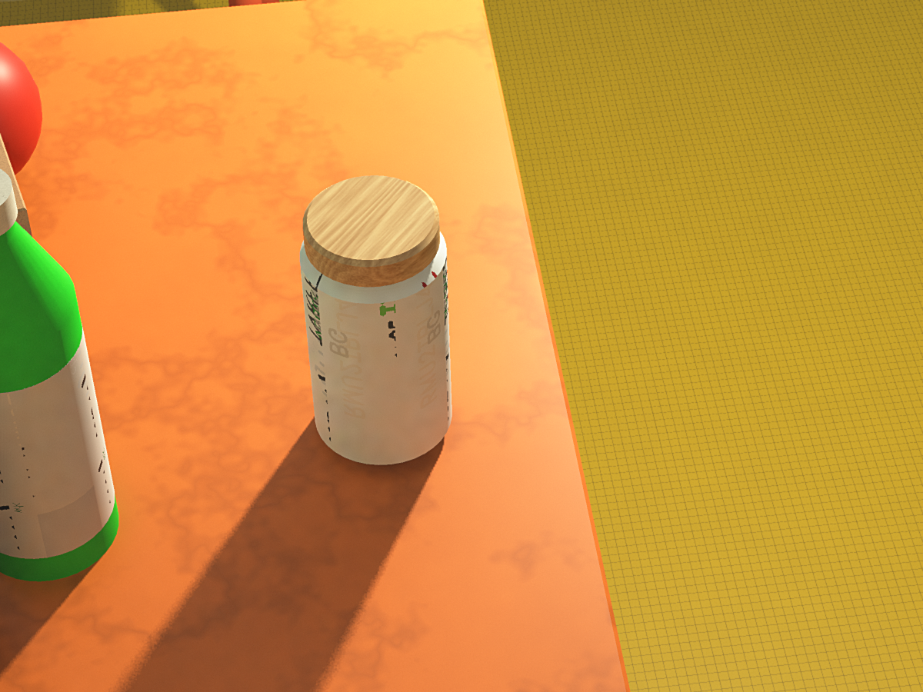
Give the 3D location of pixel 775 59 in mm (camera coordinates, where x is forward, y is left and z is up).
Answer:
(2483, -348, 318)

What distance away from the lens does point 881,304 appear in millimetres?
2201

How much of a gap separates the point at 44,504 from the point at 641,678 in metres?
1.05

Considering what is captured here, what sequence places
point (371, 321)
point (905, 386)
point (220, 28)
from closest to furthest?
point (371, 321) → point (220, 28) → point (905, 386)

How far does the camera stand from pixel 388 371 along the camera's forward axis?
3.073ft

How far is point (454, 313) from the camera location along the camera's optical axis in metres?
1.05

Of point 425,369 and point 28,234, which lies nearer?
point 28,234

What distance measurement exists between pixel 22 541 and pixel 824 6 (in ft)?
5.89

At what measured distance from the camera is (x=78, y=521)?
92.5 centimetres

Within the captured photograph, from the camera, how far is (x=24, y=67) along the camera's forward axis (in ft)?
3.61

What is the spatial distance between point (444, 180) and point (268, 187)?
0.290 feet

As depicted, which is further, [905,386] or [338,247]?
[905,386]

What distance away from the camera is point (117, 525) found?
960 mm

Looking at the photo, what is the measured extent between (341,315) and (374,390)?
43 mm

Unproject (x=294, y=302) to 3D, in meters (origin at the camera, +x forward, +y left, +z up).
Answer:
(1.060, 0.079, 0.021)

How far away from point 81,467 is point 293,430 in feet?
0.40

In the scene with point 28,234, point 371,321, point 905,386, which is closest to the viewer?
point 28,234

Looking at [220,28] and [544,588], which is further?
[220,28]

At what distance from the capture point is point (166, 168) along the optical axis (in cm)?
113.2

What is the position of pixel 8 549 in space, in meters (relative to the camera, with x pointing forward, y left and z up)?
(0.929, 0.188, -0.084)

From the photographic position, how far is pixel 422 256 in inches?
35.69

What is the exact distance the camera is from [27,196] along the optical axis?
1.12m

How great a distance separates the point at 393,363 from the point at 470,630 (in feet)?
0.38
